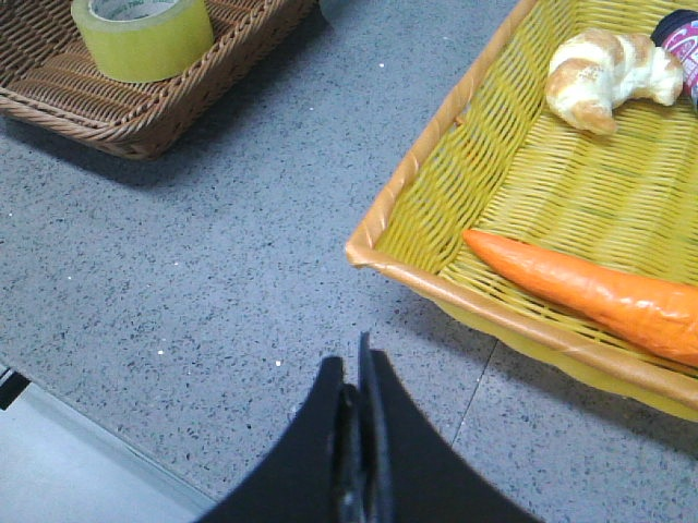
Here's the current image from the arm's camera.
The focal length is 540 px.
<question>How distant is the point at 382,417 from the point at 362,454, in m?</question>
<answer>0.016m.</answer>
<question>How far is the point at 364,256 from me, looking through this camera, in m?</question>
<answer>0.263m.</answer>
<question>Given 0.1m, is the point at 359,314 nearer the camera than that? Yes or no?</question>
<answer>No.</answer>
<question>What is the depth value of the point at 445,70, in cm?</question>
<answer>48.3cm.</answer>
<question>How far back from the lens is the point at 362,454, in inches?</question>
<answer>3.8in.</answer>
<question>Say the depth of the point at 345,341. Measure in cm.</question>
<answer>32.6cm.</answer>
